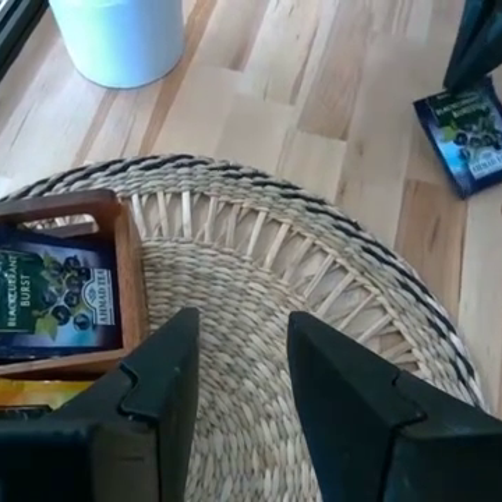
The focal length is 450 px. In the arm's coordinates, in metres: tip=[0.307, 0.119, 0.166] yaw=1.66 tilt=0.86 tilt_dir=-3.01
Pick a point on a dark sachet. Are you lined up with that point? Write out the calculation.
Dark sachet: pixel (43, 292)
Going straight down, the gripper lands at: (245, 429)
Error right in the picture: about -0.101 m
Error up in the picture: about 0.059 m
Picture right, in the arm's axes = (cos(yaw), sin(yaw)) = (cos(1.66), sin(1.66)) = (-0.089, 0.996)
Picture up, in the arm's axes = (-sin(yaw), cos(yaw)) = (-0.996, -0.089)
Move = error right * picture right + error up * picture up = -0.101 * (-0.089, 0.996) + 0.059 * (-0.996, -0.089) = (-0.050, -0.106) m
Goal = tip + move = (0.307, 0.119) + (-0.050, -0.106) = (0.257, 0.013) m
Distance to move = sqrt((-0.050)^2 + (-0.106)^2) = 0.117 m
Lined up (within 0.02 m)? 0.117 >= 0.02, so no
